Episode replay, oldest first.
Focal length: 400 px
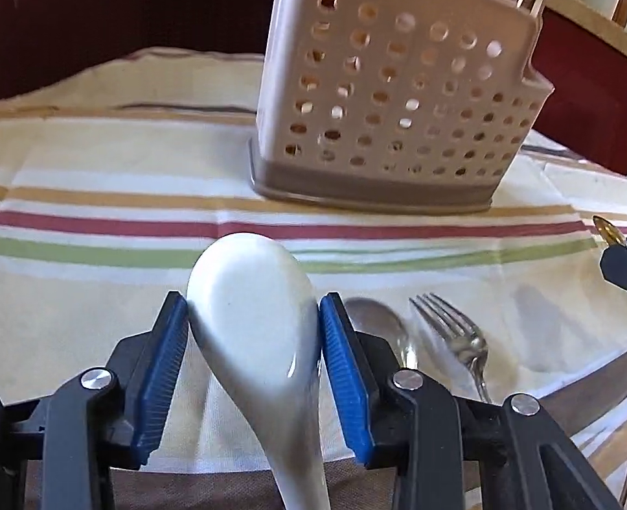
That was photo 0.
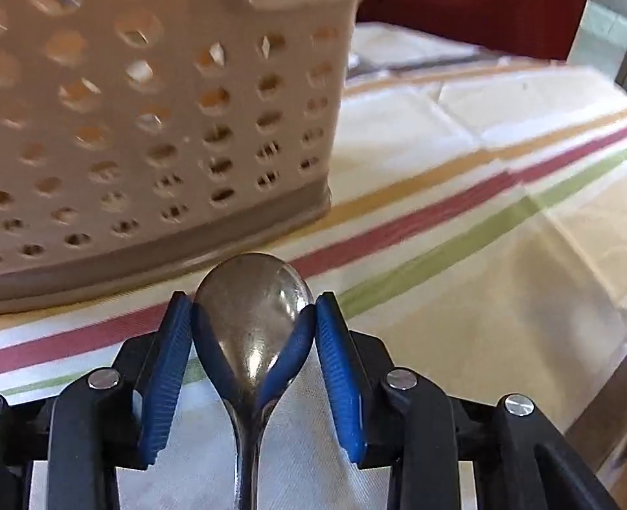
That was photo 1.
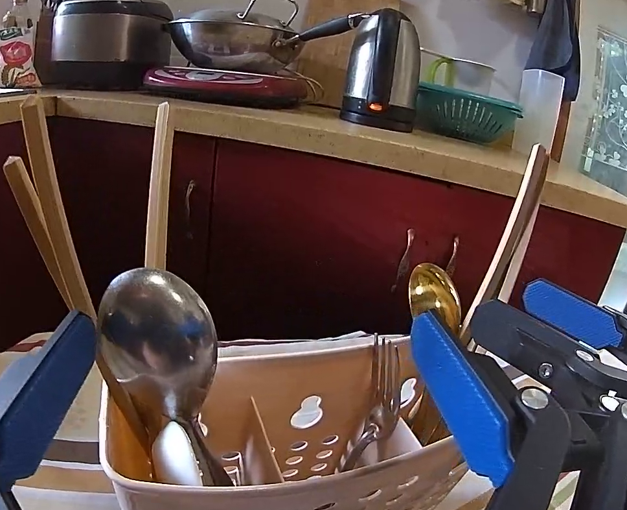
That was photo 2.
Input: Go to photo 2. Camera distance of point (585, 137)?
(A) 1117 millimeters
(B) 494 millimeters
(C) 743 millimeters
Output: A
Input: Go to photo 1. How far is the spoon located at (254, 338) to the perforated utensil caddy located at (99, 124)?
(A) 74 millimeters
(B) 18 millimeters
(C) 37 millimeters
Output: A
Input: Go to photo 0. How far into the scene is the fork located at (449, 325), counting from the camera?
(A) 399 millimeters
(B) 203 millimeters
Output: B
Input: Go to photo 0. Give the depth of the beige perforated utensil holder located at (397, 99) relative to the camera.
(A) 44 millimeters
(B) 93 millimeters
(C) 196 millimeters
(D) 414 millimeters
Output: C
